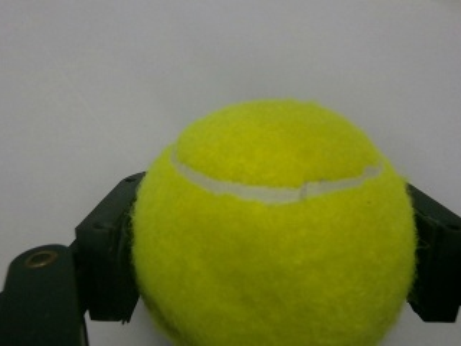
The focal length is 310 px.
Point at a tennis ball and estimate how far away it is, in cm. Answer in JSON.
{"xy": [274, 227], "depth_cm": 5.3}
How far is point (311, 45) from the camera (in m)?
0.141
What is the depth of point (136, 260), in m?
0.066
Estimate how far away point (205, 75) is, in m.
0.135
